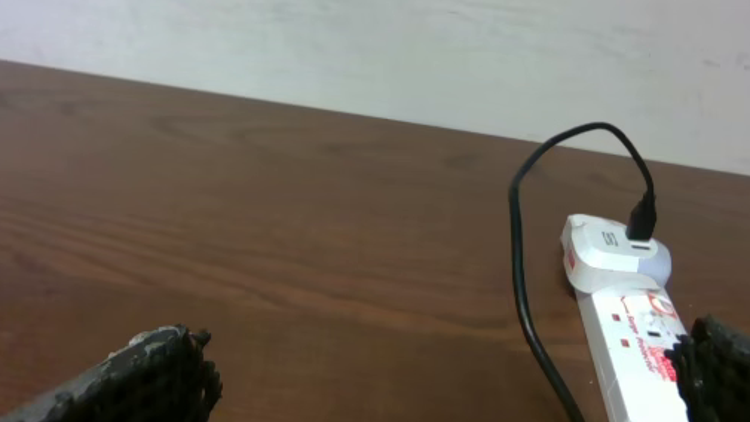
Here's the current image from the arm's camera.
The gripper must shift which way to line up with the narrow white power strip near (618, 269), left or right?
Right

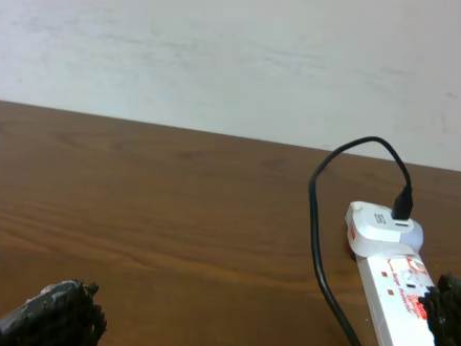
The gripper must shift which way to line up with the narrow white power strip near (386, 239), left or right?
Right

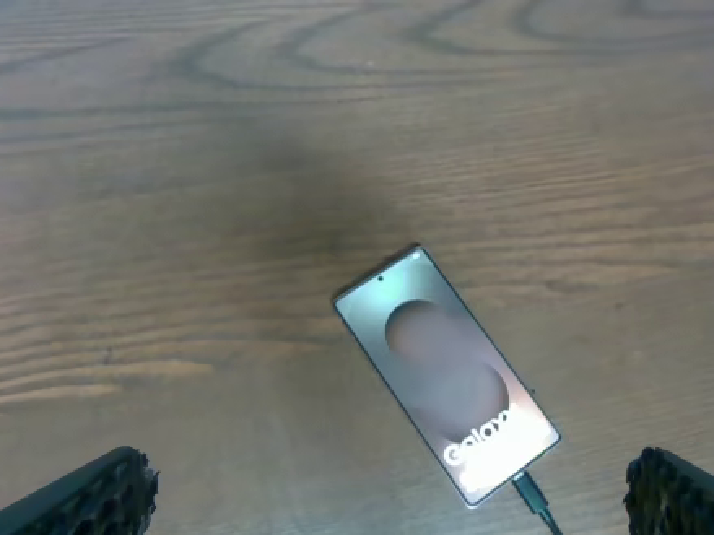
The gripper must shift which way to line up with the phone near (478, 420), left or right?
Right

